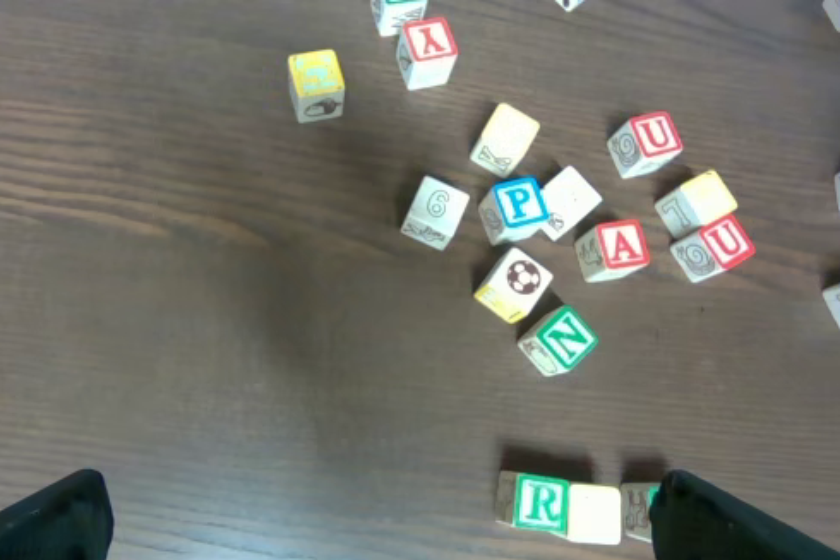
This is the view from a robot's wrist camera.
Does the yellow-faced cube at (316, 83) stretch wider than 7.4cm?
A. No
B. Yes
A. No
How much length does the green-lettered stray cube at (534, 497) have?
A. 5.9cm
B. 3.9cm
B. 3.9cm
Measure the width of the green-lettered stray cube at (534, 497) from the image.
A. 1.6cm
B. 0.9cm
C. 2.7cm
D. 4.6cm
C. 2.7cm
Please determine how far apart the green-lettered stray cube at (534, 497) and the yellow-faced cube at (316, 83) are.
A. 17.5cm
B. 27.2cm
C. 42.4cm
B. 27.2cm
